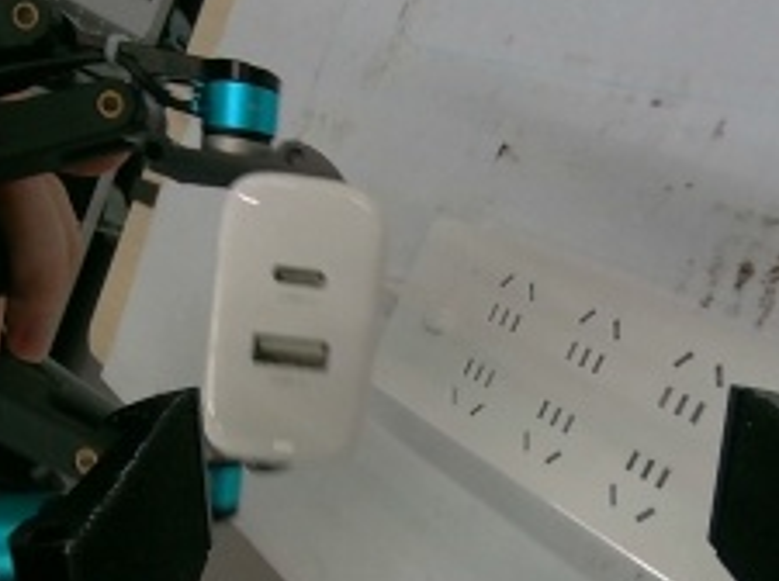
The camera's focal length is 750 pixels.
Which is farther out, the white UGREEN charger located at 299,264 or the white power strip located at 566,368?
the white power strip
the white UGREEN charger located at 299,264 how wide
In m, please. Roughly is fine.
0.03 meters
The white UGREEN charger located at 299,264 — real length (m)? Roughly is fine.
0.06 meters
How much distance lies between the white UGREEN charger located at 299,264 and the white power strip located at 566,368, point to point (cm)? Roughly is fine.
17 centimeters
